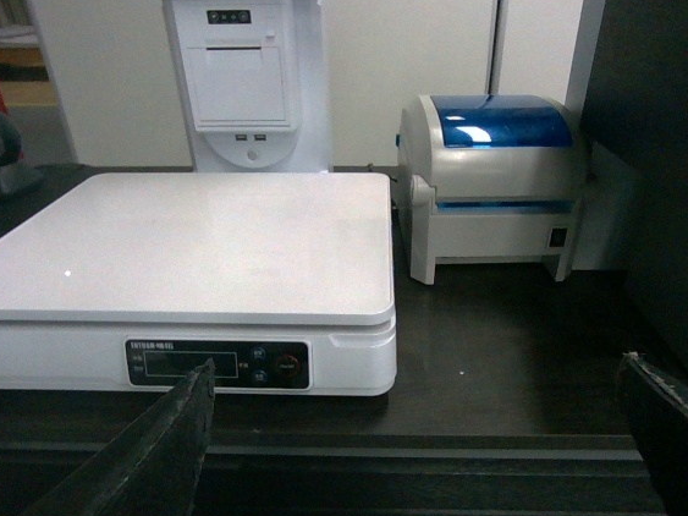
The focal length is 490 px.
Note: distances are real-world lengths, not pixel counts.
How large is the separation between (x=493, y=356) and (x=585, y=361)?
0.080 meters

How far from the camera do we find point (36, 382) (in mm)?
377

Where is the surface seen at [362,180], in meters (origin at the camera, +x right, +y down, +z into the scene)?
(0.020, -0.087, 0.559)

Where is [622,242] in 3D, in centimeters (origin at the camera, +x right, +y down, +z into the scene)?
(29.6, -1.6, 51.4)

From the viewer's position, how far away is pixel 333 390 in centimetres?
36.1

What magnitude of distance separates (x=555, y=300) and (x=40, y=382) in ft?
1.519

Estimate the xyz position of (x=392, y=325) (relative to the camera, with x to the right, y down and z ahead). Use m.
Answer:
(0.035, 0.050, 0.360)

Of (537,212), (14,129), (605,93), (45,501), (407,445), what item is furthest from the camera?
(14,129)

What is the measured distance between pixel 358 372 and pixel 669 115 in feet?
0.911

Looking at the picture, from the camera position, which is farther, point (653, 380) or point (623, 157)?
point (623, 157)

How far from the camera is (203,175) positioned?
0.587 metres

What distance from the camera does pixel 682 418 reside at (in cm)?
7.7

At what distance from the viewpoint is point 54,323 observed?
360mm

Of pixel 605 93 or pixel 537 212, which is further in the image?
pixel 537 212

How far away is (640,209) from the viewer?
0.478 m

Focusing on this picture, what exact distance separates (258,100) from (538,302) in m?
0.388

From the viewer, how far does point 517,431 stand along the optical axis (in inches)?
13.99

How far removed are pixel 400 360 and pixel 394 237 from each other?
21.7 cm

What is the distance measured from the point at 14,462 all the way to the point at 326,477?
0.758ft

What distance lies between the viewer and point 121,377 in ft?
1.204

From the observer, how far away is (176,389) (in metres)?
0.093

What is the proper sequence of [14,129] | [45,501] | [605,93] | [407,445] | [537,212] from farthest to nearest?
[14,129]
[537,212]
[605,93]
[407,445]
[45,501]
